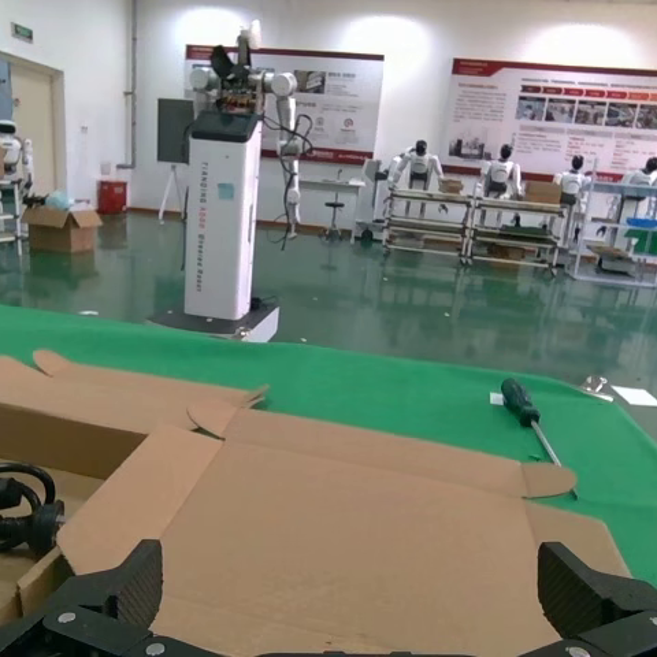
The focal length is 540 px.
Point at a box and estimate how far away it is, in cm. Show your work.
Position in the image: (62, 232)
Edge pixels: (31, 228), (96, 232)
Span in the image = sqrt((96 - 31)^2 + (232 - 228)^2) = 65 px
Actual span ≈ 60.3 cm
Distance = focal length * actual span / span in the image = 540 * 60.3 / 65 = 501.0 cm
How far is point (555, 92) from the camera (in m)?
5.888
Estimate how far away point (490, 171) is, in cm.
582.9
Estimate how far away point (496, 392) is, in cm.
72.5
